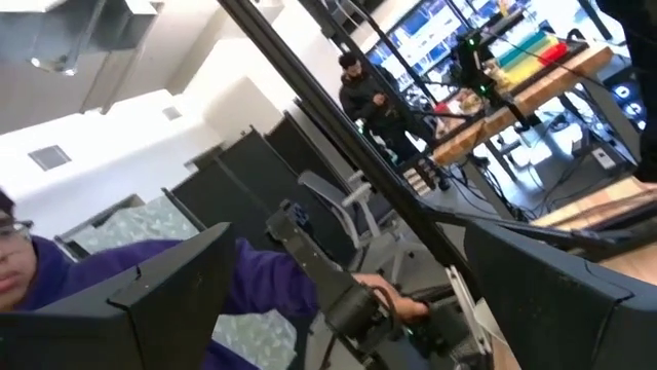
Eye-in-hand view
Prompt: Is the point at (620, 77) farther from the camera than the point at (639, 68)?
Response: Yes.

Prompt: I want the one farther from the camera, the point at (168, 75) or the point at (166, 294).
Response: Farther: the point at (168, 75)

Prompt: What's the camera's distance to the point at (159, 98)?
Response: Roughly 14.2 feet from the viewpoint.

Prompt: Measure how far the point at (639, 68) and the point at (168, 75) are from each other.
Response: Roughly 15.5 feet.

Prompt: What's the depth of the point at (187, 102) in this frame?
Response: 14.2 feet, roughly.

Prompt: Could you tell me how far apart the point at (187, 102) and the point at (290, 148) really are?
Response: About 5.9 feet apart.

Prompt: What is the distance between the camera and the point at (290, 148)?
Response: The depth is 11.5 feet.

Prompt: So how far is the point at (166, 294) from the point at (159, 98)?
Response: ~16.1 feet

